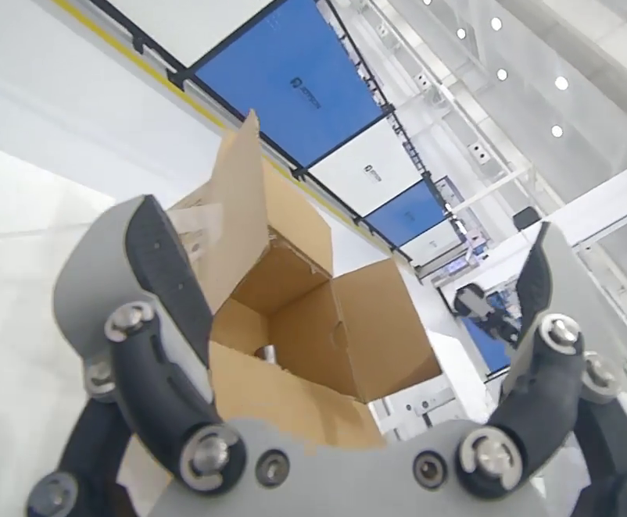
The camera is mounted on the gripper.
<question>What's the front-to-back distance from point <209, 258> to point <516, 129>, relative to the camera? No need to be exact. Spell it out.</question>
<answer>six hundred thirty-two centimetres</answer>
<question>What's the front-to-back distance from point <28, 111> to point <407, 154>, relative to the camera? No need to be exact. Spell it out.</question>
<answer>two hundred fifty-seven centimetres</answer>
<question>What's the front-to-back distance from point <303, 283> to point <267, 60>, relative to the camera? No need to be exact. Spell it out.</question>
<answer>one hundred eighty-seven centimetres</answer>
